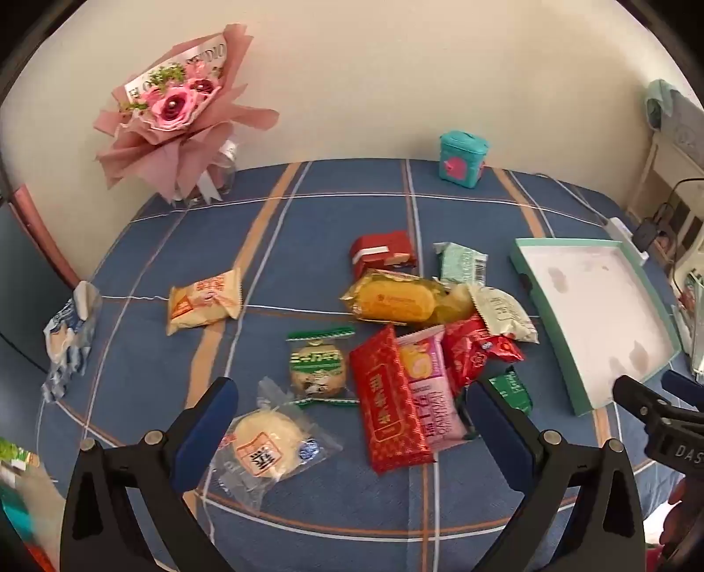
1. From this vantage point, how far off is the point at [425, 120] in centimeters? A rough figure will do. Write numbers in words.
Forty-four centimetres.
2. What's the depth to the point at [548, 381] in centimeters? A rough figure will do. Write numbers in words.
Twenty-three centimetres.
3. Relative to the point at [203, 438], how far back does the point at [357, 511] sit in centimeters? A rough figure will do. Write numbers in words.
Ten centimetres.
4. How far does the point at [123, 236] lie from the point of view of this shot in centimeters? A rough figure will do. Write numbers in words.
Thirty-nine centimetres.
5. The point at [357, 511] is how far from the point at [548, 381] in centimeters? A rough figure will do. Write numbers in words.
Twenty-three centimetres.
